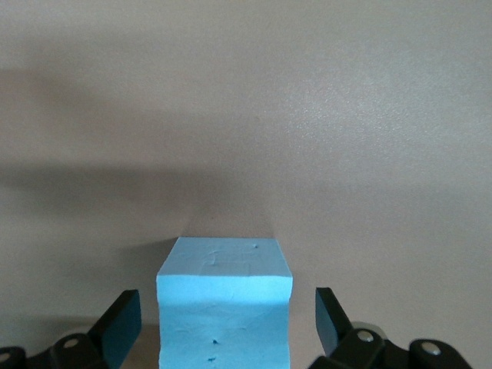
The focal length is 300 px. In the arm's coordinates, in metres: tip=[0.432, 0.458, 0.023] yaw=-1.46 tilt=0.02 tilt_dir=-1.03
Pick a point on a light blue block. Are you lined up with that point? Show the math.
Light blue block: pixel (225, 307)
Spot straight below the gripper: (228, 293)
Error right in the image ≈ 0.000 m
Error up in the image ≈ 0.012 m, after correcting for the viewing angle (in raw pixels, the point is below the landing spot)
Image right, in the arm's axes = (cos(yaw), sin(yaw)) = (cos(-1.46), sin(-1.46)) = (0.111, -0.994)
Image up, in the arm's axes = (-sin(yaw), cos(yaw)) = (0.994, 0.111)
Move = error right × image right + error up × image up = 0.000 × (0.111, -0.994) + 0.012 × (0.994, 0.111) = (0.012, 0.001) m
Goal = tip + move = (0.432, 0.458) + (0.012, 0.001) = (0.444, 0.459) m
Distance to move = √(0.012² + 0.001²) = 0.012 m
Lined up (within 0.02 m)? 0.012 < 0.02, so yes
